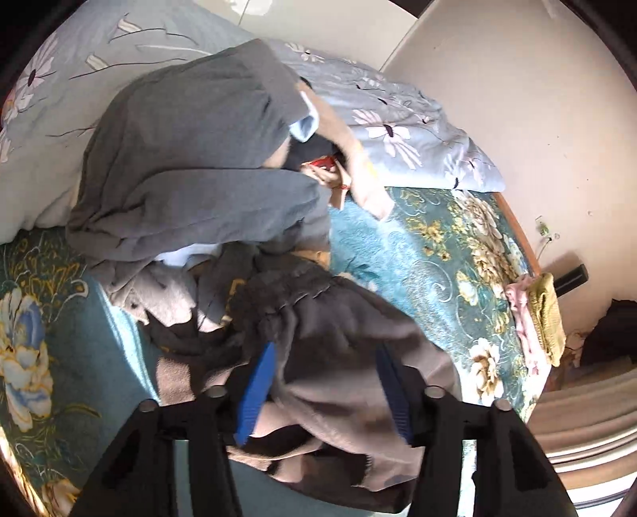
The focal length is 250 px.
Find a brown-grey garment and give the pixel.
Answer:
(342, 338)

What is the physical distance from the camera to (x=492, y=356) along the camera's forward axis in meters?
0.39

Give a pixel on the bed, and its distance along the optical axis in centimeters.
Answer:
[487,292], 45.6 centimeters

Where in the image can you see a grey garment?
(191,158)

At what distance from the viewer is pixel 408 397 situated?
0.07 metres

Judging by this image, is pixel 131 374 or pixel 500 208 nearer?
pixel 131 374

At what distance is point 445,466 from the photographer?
0.04 meters

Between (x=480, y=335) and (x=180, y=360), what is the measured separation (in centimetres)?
48.7

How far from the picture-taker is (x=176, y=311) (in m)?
0.20

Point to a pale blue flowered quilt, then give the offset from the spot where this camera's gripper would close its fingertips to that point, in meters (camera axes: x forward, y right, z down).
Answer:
[398,119], offset (0.370, 0.191, -0.440)

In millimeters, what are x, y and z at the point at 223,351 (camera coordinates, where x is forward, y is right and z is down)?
(216, -96, 70)

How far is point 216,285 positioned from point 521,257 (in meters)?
0.88

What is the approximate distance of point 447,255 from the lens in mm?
439

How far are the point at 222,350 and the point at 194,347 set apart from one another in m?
0.03

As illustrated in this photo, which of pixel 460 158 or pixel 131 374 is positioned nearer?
pixel 131 374

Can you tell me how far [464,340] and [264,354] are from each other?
396 mm

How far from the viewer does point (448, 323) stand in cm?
37.3

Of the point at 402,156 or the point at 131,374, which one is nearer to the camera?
the point at 131,374

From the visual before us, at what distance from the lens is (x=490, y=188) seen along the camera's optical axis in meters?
0.69

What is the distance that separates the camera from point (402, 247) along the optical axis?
39.7 centimetres

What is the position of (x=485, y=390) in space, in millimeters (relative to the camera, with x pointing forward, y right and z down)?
(350, 306, 209)
